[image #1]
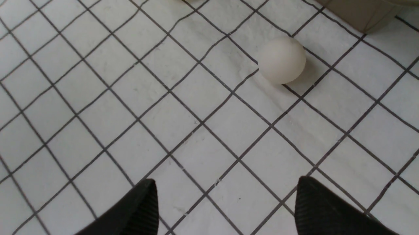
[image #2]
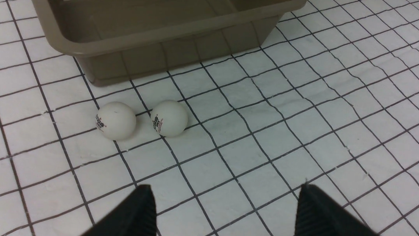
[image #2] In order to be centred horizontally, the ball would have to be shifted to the right.
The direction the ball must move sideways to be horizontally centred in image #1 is left.
